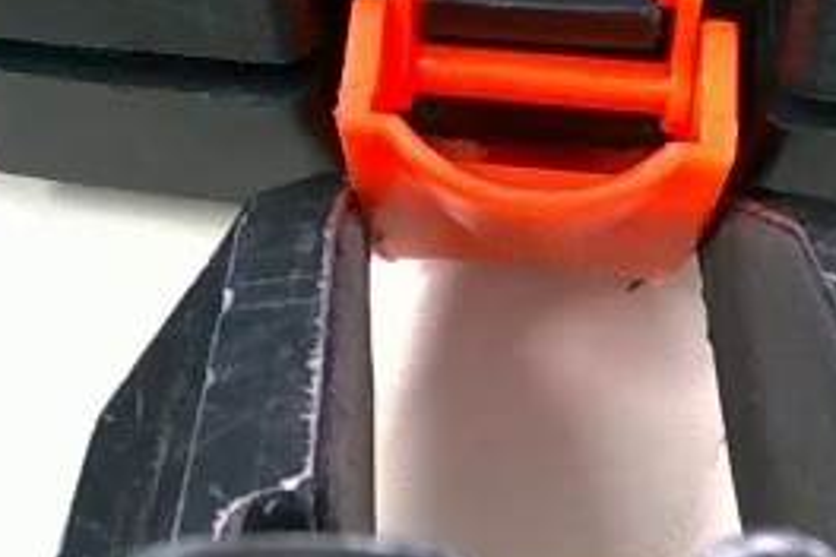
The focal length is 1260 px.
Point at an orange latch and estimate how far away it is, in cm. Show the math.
Pixel: (467, 200)
Edges: (342, 81), (737, 111)
Span in pixels = √((737 − 342)² + (111 − 81)²) = 396 px
Physical span ≈ 2.7 cm
Depth = focal length × physical span ÷ span in pixels = 1260 × 2.7 ÷ 396 = 8.6 cm
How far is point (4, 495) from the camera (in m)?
0.11
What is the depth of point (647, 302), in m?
0.12
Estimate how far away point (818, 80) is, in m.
0.09
